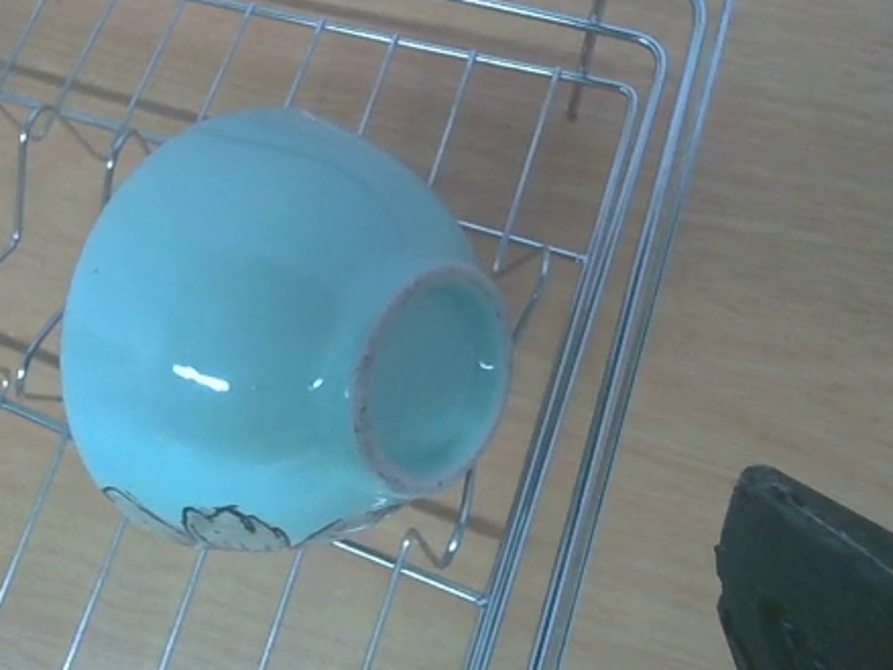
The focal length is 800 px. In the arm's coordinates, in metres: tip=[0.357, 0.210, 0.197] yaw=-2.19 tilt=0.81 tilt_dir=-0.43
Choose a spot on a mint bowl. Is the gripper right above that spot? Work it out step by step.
Mint bowl: at (275, 322)
Going straight down, the gripper lands at: (423, 508)
Error right in the image ≈ -0.026 m
Error up in the image ≈ 0.037 m
Image right, in the arm's axes = (cos(yaw), sin(yaw)) = (cos(-2.19), sin(-2.19)) = (-0.580, -0.814)
Image up, in the arm's axes = (-sin(yaw), cos(yaw)) = (0.814, -0.580)
Move = error right · image right + error up · image up = -0.026 · (-0.580, -0.814) + 0.037 · (0.814, -0.580) = (0.045, 0.000) m
New position = tip + move = (0.357, 0.210) + (0.045, 0.000) = (0.402, 0.210) m
Length of the move = √(0.045² + 0.000²) = 0.045 m
Lined up (within 0.02 m)? 0.045 ≥ 0.02, so no
